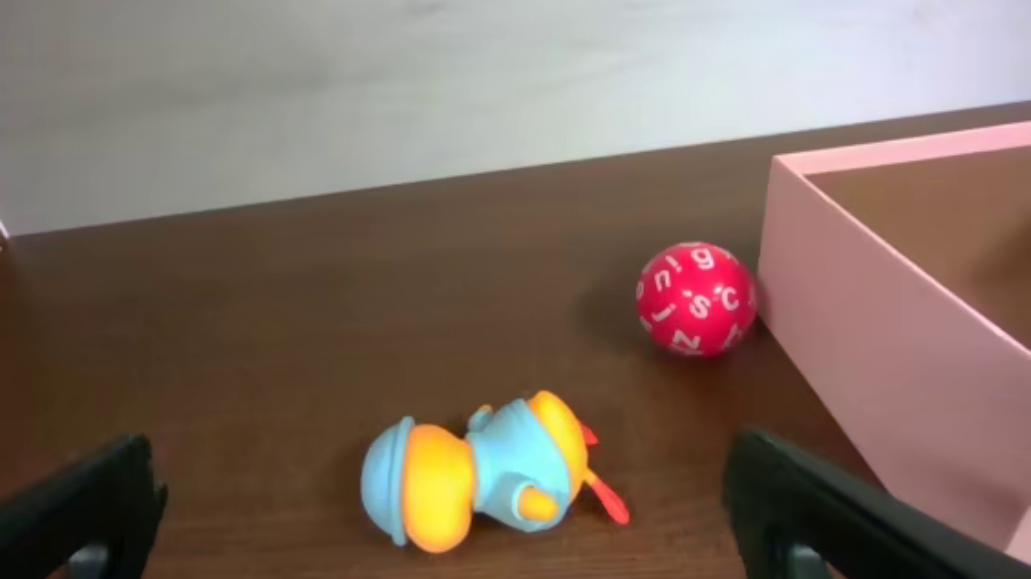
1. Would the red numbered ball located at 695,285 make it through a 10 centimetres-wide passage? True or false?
true
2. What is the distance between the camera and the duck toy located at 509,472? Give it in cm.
24.9 centimetres
